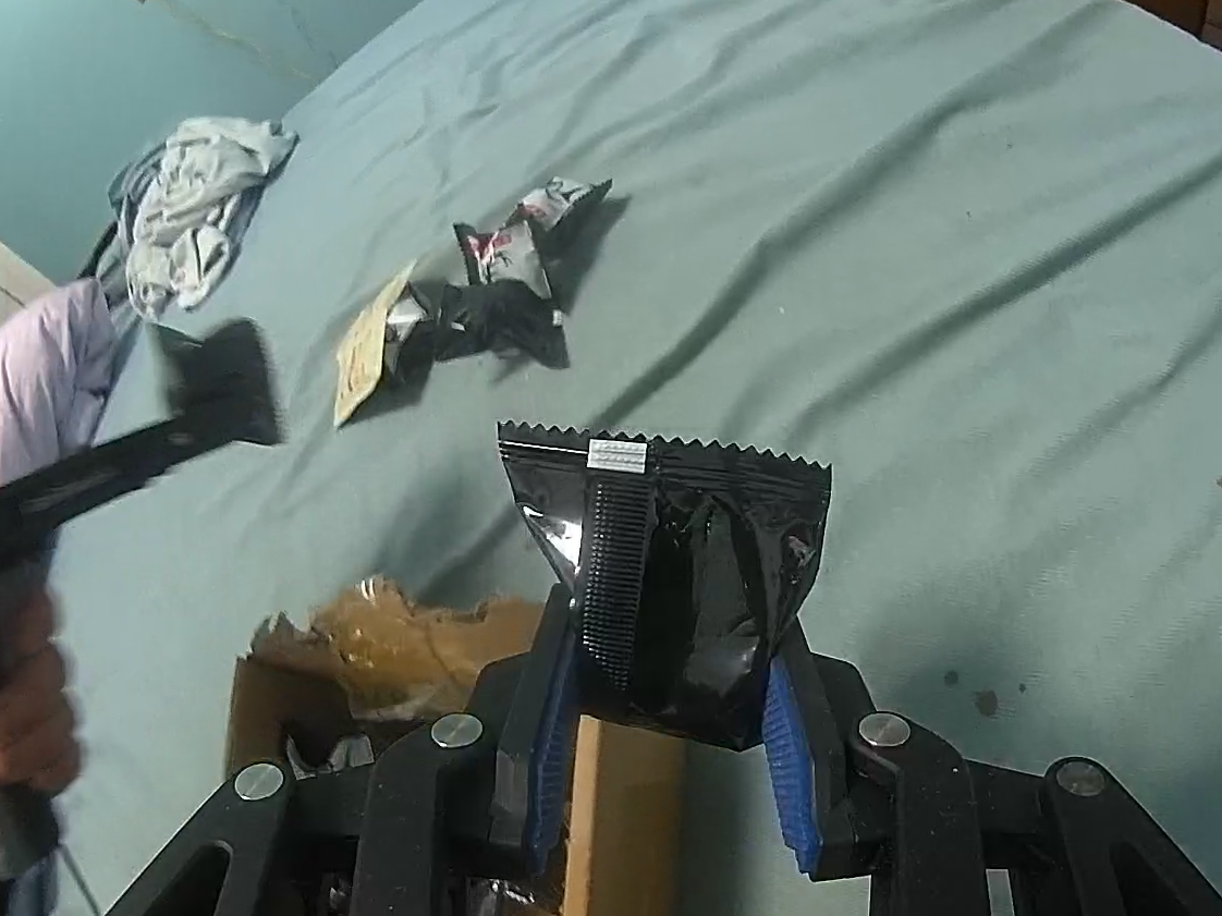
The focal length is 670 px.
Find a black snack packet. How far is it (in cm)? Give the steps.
Position in the image: (682, 547)
Edges: (623, 722), (668, 440)
Size in pixels = sqrt((668 - 623)**2 + (722 - 440)**2) = 286 px
Real size ~ 4.8 cm
Distance = focal length * real size / size in pixels = 670 * 4.8 / 286 = 11.2 cm
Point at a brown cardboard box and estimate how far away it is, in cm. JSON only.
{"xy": [615, 846], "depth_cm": 16.9}
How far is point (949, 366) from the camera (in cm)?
24.5
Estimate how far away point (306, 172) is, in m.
0.642
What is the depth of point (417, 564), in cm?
31.2
